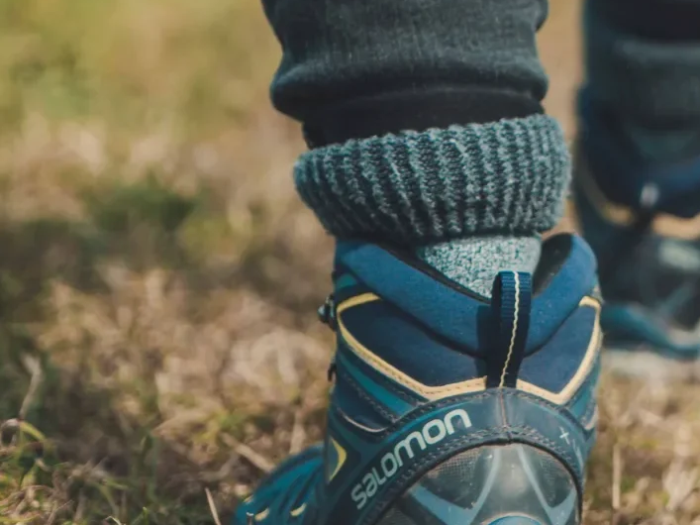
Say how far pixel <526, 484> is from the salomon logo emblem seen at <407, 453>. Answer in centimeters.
About 4.8 centimeters
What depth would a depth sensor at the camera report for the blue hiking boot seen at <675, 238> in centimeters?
About 117.5 centimeters
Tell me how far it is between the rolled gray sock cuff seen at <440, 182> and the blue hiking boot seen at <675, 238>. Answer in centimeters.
About 38.8 centimeters
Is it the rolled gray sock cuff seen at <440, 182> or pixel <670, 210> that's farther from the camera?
Pixel <670, 210>
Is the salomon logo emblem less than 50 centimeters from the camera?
No
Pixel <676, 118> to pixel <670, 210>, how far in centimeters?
About 5.6 centimeters
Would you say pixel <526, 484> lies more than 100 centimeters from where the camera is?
No
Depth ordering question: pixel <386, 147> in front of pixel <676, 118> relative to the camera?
Yes
